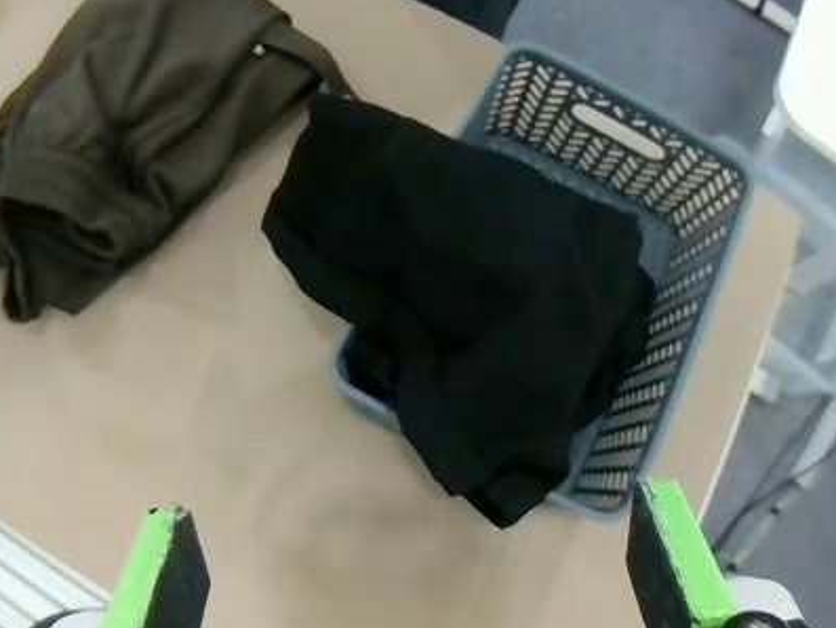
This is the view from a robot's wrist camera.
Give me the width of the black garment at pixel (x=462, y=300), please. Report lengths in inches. 7.1 in.
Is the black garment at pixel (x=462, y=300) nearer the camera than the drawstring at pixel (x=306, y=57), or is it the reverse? The black garment.
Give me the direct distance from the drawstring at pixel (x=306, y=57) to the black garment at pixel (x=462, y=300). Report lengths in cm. 28.3 cm.
